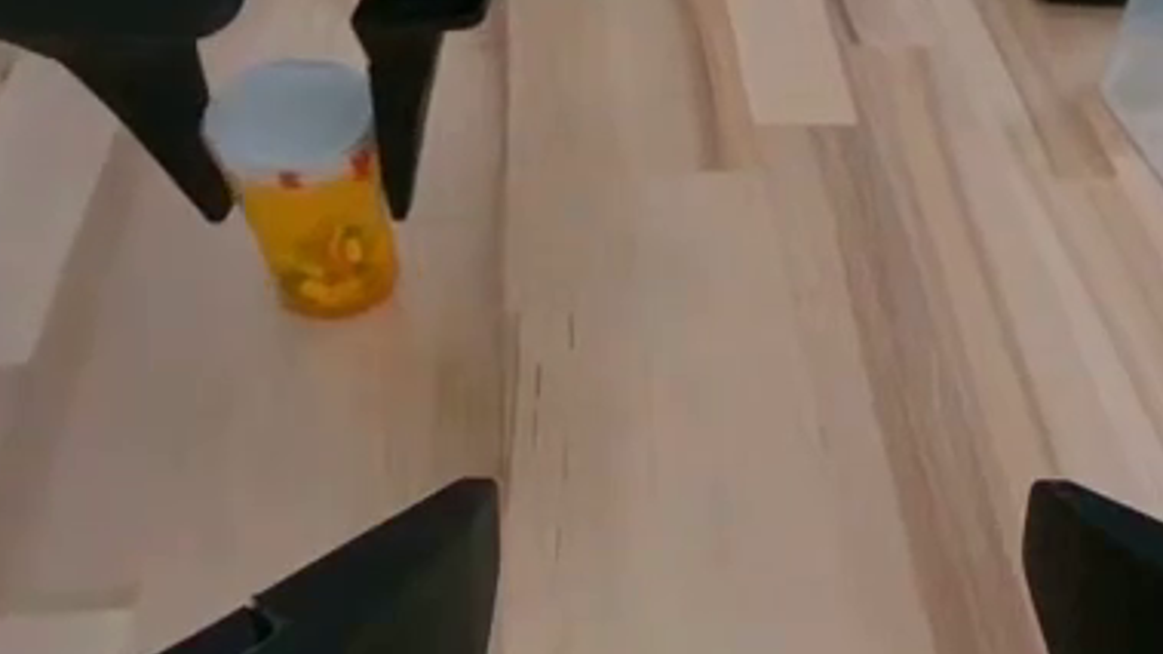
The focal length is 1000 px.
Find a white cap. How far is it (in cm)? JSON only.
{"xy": [289, 121], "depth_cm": 26.4}
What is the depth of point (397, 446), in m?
0.283
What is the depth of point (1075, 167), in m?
0.383
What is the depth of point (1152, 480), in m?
0.296
